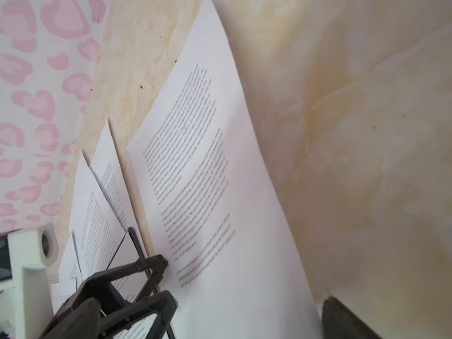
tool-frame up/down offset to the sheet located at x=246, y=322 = Down by 82 mm.
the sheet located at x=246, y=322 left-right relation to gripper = Right.
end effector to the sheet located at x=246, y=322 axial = 49 mm.
